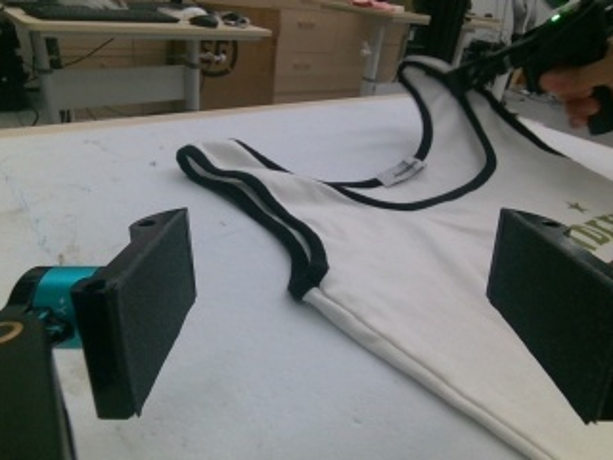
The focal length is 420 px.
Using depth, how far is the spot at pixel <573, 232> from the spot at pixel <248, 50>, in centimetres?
226.6 cm
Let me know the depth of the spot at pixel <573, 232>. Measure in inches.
11.5 in
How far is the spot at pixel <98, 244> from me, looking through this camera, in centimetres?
21.7 cm
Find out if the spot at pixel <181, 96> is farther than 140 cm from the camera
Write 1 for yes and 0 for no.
1
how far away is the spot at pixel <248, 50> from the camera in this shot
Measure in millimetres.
2270 mm
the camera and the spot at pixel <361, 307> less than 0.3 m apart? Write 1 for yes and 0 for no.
1
